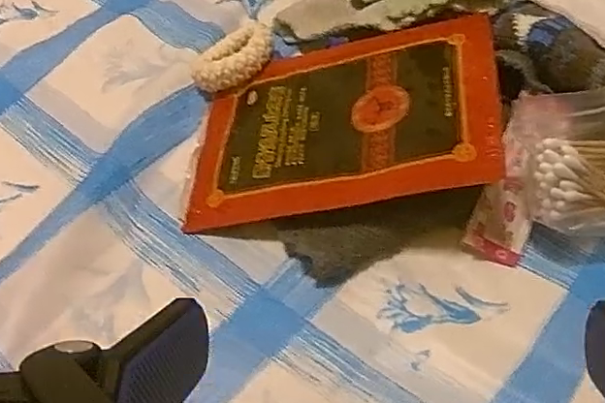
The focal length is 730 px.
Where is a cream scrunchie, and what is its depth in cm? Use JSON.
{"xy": [235, 54], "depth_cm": 40.0}
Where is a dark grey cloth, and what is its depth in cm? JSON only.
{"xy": [338, 242], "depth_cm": 33.0}
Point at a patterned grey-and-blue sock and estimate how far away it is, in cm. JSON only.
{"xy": [555, 54], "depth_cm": 36.0}
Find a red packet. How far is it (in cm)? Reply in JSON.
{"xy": [353, 121], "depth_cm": 35.9}
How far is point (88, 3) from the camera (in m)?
0.461
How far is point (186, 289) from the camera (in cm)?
32.8
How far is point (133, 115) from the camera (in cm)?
39.5
